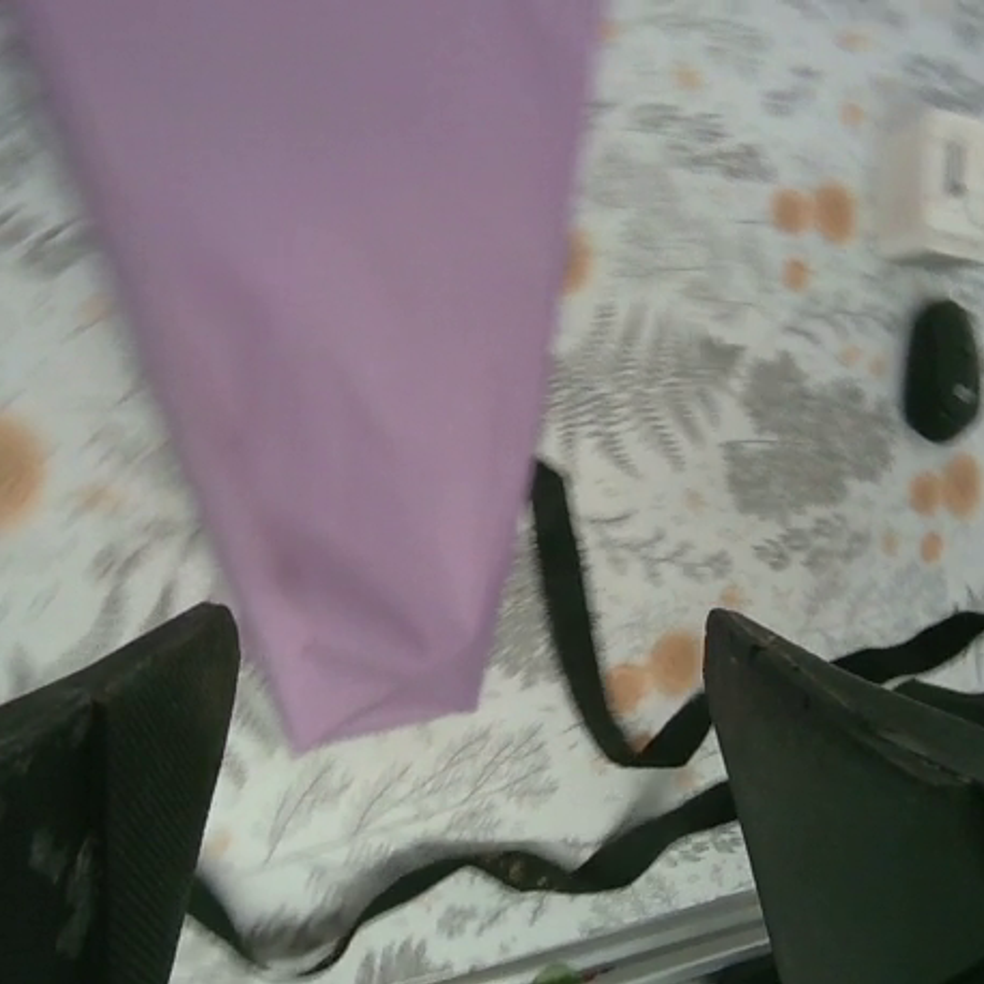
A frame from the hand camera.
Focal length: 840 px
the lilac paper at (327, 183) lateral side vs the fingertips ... left
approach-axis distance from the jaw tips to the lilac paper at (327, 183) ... 0.269 m
